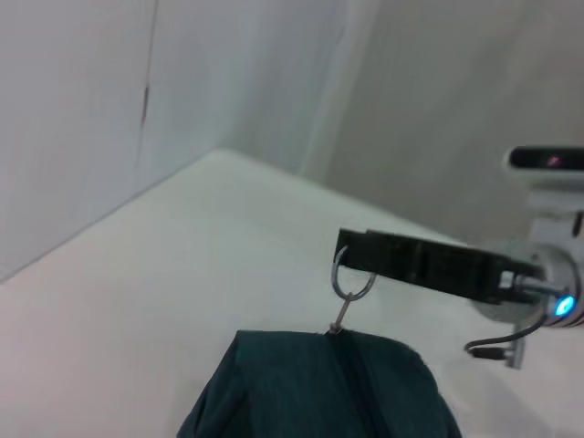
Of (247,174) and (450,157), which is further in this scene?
(450,157)

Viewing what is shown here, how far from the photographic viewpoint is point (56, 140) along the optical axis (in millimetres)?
490

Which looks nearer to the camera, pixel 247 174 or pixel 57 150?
pixel 57 150

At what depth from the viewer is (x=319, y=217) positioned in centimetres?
77.3

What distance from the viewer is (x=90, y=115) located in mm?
517

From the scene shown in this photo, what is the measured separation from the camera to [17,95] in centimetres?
42.1

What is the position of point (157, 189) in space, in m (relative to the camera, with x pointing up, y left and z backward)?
(0.042, 0.166, -0.718)

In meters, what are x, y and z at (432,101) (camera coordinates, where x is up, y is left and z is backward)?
(0.306, -0.371, -1.423)

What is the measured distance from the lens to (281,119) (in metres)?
1.076

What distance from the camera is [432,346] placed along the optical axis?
602 millimetres

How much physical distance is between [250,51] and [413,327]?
1.435 ft

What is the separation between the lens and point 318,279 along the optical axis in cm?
65.1

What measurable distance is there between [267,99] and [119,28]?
47.5cm

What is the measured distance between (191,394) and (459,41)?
1.160 meters

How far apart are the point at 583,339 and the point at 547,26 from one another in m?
0.866

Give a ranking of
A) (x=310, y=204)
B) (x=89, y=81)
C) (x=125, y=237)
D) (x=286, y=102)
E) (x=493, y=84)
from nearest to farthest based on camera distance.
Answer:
(x=89, y=81) < (x=125, y=237) < (x=310, y=204) < (x=286, y=102) < (x=493, y=84)

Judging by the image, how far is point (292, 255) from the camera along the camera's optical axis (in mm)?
678

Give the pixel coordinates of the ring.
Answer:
(353,282)
